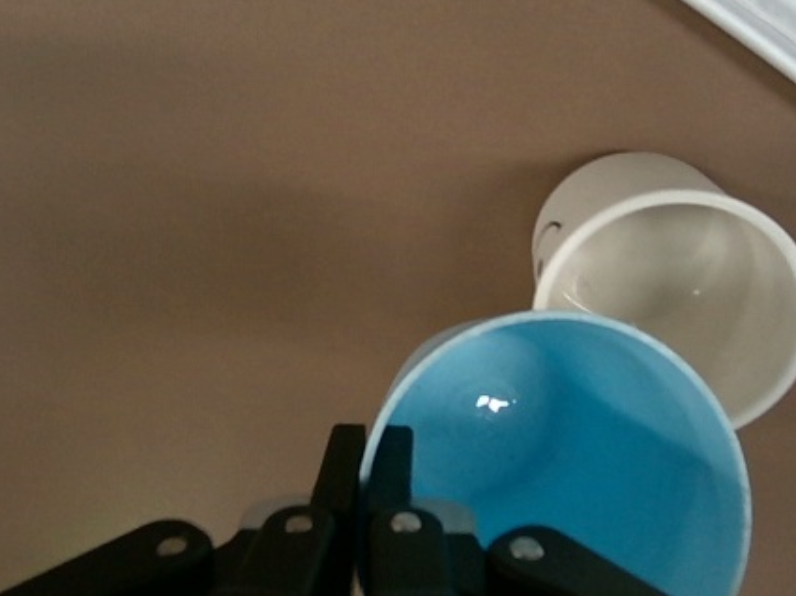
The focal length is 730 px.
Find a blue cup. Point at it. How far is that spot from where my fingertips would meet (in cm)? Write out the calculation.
Where the fingertips would meet: pixel (370, 488), depth ≈ 16.4 cm
Blue cup: pixel (566, 422), depth ≈ 20.8 cm
Forward = object depth − fingertip depth = 20.8 − 16.4 = 4.4 cm
Right of the fingertips ≈ 5.4 cm
Down from the fingertips ≈ -0.2 cm
Distance = √(forward² + right² + down²) = √(4.4² + 5.4² + (-0.2)²) = 7.0 cm
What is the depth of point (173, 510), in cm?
39.8
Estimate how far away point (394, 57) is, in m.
0.316
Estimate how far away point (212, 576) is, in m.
0.112
